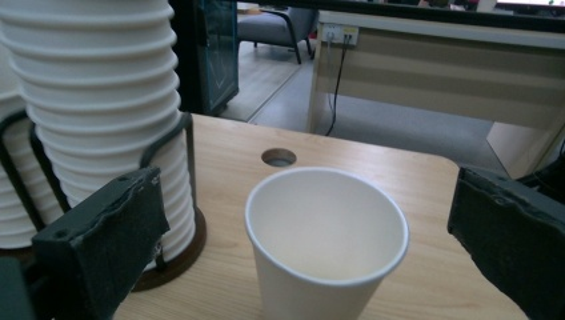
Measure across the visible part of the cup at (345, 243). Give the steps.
True size ≈ 7.8 cm
Endpoints: (252, 243), (408, 243)
Apparent size = 408 − 252 = 156 px
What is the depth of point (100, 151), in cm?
16.5
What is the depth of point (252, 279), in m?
0.244
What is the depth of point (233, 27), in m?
1.942
